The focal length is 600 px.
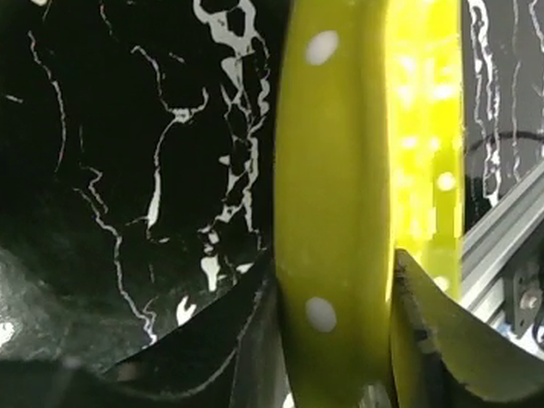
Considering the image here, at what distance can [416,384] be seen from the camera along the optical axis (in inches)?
3.29

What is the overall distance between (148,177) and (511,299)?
32.2 cm

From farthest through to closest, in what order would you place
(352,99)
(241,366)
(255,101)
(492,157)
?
(492,157) → (255,101) → (352,99) → (241,366)

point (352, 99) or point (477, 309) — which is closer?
point (352, 99)

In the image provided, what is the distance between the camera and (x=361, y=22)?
10.4 centimetres

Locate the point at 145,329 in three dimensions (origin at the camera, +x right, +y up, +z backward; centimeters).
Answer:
(-4.3, -4.4, -21.6)

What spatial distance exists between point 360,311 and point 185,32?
0.13 m

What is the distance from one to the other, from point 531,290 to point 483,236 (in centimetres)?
9.2

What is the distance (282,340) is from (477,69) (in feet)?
0.93

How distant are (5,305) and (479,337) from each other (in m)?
0.14

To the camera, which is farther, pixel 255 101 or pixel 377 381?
pixel 255 101

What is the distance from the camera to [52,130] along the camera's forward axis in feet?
0.59

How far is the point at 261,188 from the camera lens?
24.1 cm

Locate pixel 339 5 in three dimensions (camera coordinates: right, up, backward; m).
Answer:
(0.012, 0.037, -0.107)

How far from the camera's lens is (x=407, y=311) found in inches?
3.85

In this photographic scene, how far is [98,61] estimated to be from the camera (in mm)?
185

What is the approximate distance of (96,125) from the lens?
0.618 ft

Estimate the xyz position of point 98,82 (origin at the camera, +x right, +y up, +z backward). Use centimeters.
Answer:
(-5.2, 3.7, -18.6)

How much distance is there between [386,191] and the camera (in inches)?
4.02

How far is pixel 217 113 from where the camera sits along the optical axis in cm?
21.9

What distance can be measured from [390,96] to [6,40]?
11.4 centimetres

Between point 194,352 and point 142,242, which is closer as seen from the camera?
point 194,352

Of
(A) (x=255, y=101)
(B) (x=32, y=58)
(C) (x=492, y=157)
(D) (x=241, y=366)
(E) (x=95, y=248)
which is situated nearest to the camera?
(D) (x=241, y=366)
